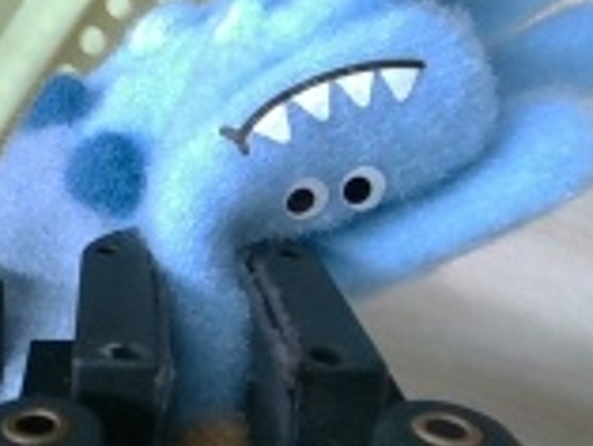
Prompt: The plush at (330, 141) and the spot at (526, 262): which of them is farther from the lens? Reply in plain English.
Response: Probably the spot at (526, 262).

Prompt: At what distance from the camera does the spot at (100, 28) appear (cm)? Reply in plain English.
Response: Somewhere near 25.6 centimeters.

Prompt: What's the as-the-crow-flies distance from the spot at (334, 205) to the plush at (330, 141) (cm)? Reply in plain English.
Response: approx 0.8 centimeters

Prompt: Which is at less depth: the spot at (334, 205) or the spot at (579, 292)? Reply in plain English.
Response: Looks like the spot at (334, 205).

Prompt: how far the spot at (526, 262) from the spot at (100, 28)
Answer in cm. Reply in plain English.
Response: Best guess: 14.2 centimeters.

